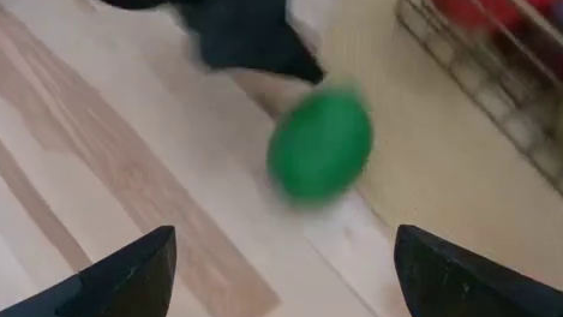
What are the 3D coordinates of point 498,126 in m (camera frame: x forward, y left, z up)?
(0.318, -0.168, 0.024)

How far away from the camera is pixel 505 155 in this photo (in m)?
0.311

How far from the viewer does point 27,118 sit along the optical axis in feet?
1.030

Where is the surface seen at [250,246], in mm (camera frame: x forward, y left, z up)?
(290, 24, -66)

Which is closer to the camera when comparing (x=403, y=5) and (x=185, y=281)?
(x=185, y=281)

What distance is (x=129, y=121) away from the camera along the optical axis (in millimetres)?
316

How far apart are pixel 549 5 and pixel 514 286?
0.789 ft

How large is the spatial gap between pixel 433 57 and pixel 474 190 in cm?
11.4

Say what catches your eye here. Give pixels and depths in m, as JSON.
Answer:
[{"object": "round tan mat", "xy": [426, 162], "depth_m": 0.309}, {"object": "lime", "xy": [321, 143], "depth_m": 0.253}]

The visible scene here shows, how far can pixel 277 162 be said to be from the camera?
26.4 cm

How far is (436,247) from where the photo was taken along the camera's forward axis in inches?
3.59

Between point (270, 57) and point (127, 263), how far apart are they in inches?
7.47

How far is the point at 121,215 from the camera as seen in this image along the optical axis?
0.293m

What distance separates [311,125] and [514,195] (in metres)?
0.167

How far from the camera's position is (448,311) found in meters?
0.085

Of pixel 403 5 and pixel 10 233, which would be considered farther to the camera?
pixel 403 5

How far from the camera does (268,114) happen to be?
32.1 cm
